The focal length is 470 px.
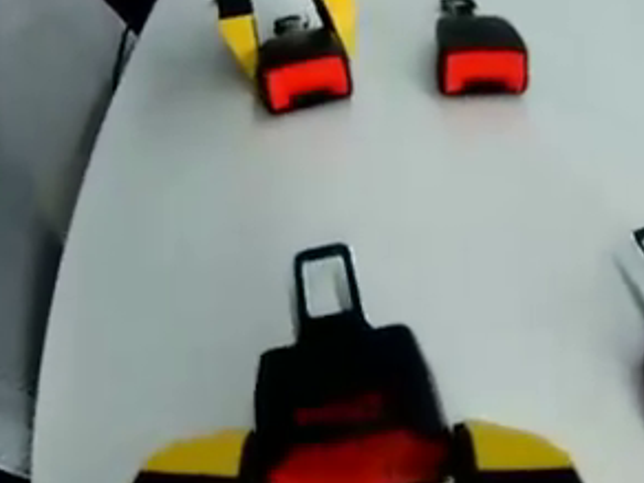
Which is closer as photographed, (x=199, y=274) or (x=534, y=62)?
(x=199, y=274)

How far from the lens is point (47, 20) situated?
326 millimetres

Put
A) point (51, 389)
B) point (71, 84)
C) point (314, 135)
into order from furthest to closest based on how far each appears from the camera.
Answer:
point (71, 84) > point (314, 135) > point (51, 389)

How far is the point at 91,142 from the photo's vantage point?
1.083 ft

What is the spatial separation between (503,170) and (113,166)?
8.68 inches

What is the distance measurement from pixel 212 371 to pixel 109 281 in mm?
76

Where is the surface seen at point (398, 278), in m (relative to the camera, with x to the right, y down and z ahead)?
(0.028, 0.014, 0.172)

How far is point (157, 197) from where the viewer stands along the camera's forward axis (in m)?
0.232

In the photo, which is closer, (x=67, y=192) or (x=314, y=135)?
(x=314, y=135)

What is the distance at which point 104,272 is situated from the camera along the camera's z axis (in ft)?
0.664

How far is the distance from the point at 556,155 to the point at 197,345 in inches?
7.15

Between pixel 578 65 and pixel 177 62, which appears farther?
pixel 177 62

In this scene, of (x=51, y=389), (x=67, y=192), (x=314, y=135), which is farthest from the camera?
(x=67, y=192)

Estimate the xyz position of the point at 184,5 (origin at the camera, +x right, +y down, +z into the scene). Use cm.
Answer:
(-16.3, -27.4, 47.9)

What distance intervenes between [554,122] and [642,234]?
9.6 centimetres

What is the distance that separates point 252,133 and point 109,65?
0.790 feet

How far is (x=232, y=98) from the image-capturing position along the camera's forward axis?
0.948ft

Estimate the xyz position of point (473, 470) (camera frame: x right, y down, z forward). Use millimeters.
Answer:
(31, 49, 86)

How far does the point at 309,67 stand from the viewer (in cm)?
24.1

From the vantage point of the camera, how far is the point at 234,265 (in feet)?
0.625

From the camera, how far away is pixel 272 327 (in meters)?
0.168

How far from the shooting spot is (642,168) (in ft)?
0.609

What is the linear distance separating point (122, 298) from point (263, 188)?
84 millimetres
